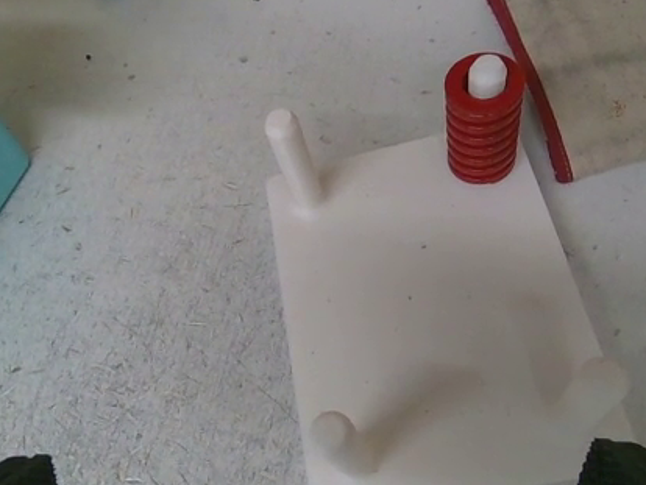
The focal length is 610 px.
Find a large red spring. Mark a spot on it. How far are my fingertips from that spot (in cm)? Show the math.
Where the fingertips would meet: pixel (307, 479), depth ≈ 9.6 cm
Large red spring: pixel (481, 125), depth ≈ 23.3 cm
Ahead = object depth - fingertip depth = 23.3 - 9.6 = 13.7 cm
Right of the fingertips ≈ 6.8 cm
Down from the fingertips ≈ -8.9 cm
Distance = √(ahead² + right² + down²) = √(13.7² + 6.8² + (-8.9)²) = 17.7 cm
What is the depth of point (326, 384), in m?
0.247
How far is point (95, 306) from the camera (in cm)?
30.2
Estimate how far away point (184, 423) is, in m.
0.267
